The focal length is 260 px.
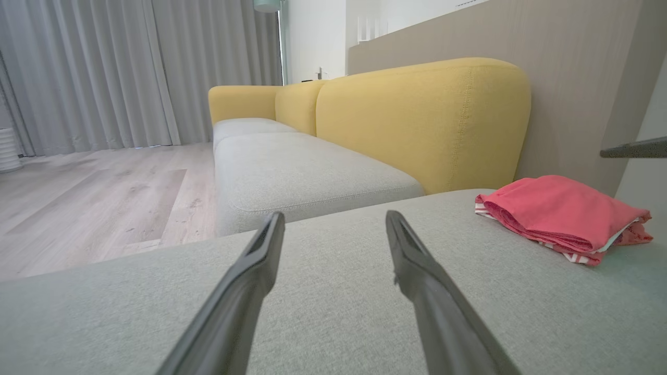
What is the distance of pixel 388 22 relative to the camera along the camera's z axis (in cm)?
167.4

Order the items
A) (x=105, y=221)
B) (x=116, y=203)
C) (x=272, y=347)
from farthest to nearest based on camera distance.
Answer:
1. (x=116, y=203)
2. (x=105, y=221)
3. (x=272, y=347)

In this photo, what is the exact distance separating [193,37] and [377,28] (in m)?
2.314

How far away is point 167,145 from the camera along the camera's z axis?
305.6 cm

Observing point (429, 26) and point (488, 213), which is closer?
point (488, 213)

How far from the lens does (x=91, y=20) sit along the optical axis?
2.456 meters

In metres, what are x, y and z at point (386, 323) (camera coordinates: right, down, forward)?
(0.045, 0.106, 0.212)

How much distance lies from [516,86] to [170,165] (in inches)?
95.10

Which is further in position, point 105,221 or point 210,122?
point 210,122

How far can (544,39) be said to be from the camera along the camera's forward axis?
701 millimetres

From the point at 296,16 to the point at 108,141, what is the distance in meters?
2.531

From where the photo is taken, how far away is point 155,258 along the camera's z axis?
0.320m

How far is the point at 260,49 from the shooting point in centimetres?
316.8

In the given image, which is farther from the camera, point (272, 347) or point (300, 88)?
point (300, 88)

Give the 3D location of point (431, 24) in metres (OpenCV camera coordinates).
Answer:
(0.418, -0.745, 1.068)

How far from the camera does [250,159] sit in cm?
86.0

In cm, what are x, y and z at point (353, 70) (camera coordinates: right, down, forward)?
(13.2, -86.6, 171.3)

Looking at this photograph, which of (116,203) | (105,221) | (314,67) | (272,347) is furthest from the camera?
(314,67)

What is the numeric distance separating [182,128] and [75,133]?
108.9 cm

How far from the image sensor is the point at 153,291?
0.250 m

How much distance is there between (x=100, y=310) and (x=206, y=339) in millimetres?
264

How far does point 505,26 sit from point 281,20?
3.004 m

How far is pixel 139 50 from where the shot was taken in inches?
105.51
